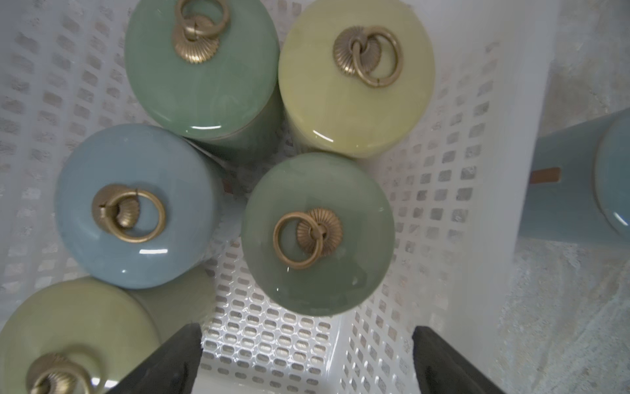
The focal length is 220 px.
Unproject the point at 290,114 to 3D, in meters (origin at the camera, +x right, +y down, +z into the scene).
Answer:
(-0.009, -0.045, 0.117)

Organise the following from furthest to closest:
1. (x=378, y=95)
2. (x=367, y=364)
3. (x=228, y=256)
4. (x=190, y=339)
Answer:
(x=228, y=256) → (x=367, y=364) → (x=378, y=95) → (x=190, y=339)

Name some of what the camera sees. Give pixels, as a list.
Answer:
- blue canister (578, 190)

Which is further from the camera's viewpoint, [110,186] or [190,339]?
[110,186]

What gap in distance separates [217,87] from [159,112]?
0.033 meters

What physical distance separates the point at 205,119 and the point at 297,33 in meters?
0.062

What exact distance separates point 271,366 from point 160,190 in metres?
0.178

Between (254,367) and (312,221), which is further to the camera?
(254,367)

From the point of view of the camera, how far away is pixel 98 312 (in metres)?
0.111

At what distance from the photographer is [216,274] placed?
0.203 meters

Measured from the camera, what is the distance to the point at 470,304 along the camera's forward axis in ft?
0.335

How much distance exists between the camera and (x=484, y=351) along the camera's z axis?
96 mm

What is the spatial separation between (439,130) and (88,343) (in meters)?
0.219

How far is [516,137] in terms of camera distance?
101mm

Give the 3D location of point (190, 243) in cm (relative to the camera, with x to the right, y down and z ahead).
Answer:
(-6.1, 1.8, 11.7)

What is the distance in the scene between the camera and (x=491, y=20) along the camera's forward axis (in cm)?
11.3

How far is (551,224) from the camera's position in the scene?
0.505 feet

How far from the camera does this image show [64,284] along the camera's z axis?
0.375ft
